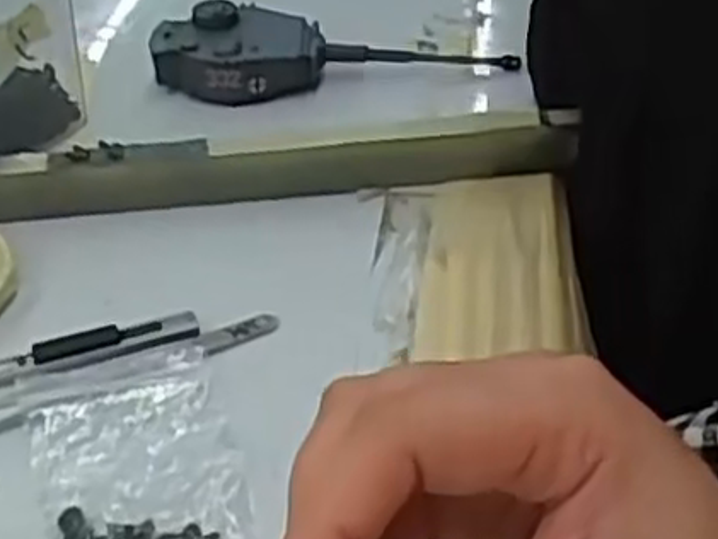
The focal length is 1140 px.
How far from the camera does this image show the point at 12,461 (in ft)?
1.259

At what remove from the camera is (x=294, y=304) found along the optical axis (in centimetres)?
44.7

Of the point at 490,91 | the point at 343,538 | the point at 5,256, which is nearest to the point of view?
the point at 343,538

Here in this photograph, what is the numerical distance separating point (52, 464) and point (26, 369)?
4.7 centimetres

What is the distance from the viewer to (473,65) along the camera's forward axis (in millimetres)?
592

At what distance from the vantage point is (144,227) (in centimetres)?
49.0

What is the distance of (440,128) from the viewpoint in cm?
49.8

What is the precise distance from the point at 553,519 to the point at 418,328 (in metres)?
0.201

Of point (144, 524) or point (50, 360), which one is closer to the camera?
point (144, 524)

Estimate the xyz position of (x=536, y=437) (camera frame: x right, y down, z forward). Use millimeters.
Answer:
(35, 33, 225)

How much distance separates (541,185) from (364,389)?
0.286 meters

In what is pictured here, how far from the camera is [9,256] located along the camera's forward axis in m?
0.468

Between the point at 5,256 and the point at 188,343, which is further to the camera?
the point at 5,256

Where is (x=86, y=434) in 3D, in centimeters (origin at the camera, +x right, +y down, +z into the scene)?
(-9.3, 5.6, 39.0)

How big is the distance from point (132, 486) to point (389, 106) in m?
0.299

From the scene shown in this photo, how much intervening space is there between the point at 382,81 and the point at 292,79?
5.1 cm

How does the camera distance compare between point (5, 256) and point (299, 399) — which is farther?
point (5, 256)

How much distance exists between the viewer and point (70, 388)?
40.2 centimetres

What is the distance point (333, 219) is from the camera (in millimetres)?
496

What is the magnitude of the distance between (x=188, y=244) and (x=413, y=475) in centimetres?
27.9

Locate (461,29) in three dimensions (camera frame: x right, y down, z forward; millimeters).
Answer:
(59, -137, 645)

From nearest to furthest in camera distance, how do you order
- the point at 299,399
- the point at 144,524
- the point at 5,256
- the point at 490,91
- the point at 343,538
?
the point at 343,538
the point at 144,524
the point at 299,399
the point at 5,256
the point at 490,91

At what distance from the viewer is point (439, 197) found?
1.652ft
